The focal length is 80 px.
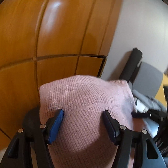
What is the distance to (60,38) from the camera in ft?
1.279

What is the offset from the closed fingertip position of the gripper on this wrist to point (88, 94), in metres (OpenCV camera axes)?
(0.010, -0.026, 0.004)

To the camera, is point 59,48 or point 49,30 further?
point 59,48

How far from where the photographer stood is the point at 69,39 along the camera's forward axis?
1.461ft

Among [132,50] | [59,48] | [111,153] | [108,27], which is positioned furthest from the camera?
[132,50]

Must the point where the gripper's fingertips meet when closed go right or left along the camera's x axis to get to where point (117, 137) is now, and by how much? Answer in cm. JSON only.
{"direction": "right", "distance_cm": 3.9}

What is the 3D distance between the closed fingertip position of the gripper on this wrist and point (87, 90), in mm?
36

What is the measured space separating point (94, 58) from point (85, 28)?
35.7 centimetres

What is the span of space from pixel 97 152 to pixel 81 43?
63.2 cm

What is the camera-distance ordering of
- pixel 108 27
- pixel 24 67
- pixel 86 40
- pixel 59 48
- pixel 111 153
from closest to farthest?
pixel 111 153, pixel 24 67, pixel 59 48, pixel 86 40, pixel 108 27

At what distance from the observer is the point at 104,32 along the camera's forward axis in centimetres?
73.1

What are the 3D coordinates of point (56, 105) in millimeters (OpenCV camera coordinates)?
(-45, 34, 120)

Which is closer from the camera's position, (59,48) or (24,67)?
(24,67)

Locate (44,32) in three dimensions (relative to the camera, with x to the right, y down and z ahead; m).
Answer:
(-0.185, -0.254, 0.287)

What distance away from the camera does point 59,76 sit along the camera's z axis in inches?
21.20

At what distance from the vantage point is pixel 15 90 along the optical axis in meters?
0.284

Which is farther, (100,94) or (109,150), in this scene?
(100,94)

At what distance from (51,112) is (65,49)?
0.448m

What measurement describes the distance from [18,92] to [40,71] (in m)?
0.165

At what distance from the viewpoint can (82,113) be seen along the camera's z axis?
4.29 inches

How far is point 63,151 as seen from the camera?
75 mm

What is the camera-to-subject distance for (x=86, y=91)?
137 millimetres

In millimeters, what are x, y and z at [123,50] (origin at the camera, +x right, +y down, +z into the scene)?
(581, -495, 988)

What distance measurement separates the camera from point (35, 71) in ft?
1.164

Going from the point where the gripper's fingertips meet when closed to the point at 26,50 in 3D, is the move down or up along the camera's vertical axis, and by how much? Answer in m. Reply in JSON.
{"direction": "up", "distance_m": 0.197}

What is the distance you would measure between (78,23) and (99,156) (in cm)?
61.4

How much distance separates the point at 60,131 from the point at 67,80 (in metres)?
0.092
